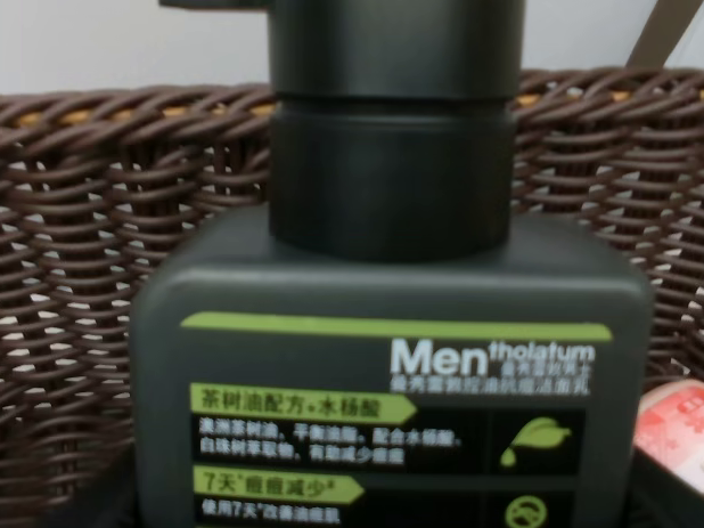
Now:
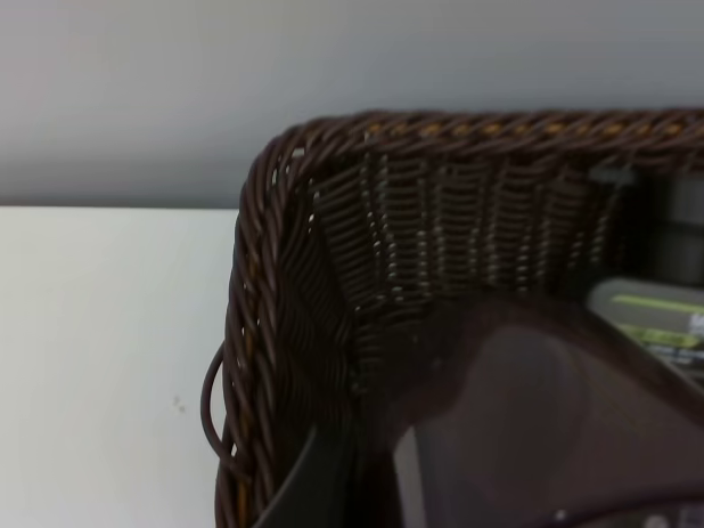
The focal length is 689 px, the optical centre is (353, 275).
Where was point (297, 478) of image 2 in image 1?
on the gripper
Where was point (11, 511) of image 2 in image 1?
out of view
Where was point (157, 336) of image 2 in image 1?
out of view
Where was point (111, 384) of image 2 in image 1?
out of view
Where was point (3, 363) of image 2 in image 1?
out of view
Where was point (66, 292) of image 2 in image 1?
out of view
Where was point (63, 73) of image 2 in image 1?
out of view
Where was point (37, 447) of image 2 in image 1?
out of view
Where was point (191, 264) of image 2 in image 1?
out of view
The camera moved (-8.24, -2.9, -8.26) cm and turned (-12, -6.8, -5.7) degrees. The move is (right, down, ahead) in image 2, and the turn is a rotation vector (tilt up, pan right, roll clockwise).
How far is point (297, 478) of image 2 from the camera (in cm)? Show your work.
Same point in image 1: it moves with the camera, so can't triangulate
Estimated depth ~ 9.7 cm
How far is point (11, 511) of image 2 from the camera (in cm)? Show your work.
Same point in image 1: out of view, so can't triangulate
Estimated depth ~ 26.1 cm
